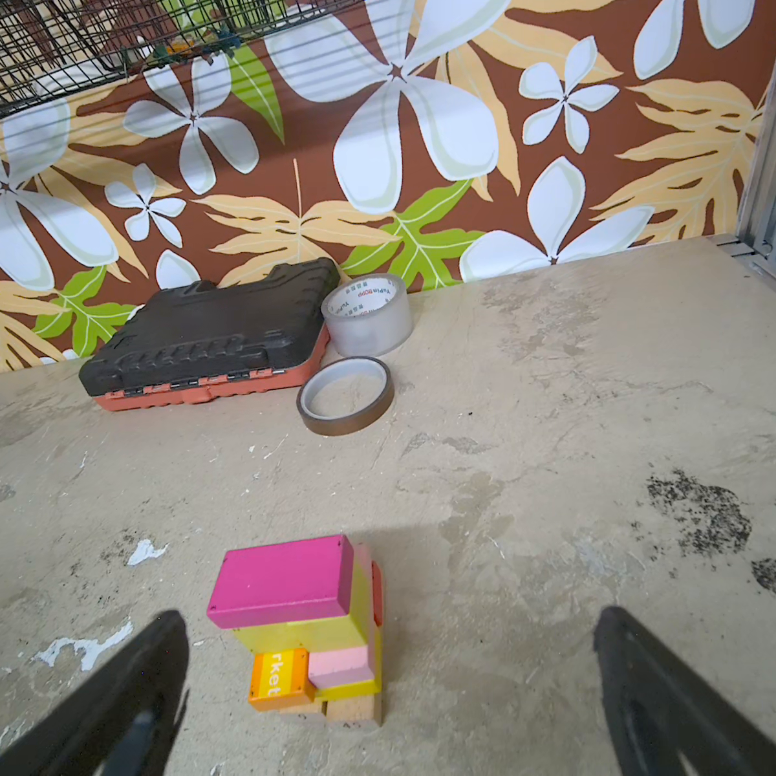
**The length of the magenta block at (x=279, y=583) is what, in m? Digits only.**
0.062

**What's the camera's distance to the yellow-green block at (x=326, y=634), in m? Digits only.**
0.195

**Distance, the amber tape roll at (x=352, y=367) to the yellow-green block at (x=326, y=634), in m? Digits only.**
0.277

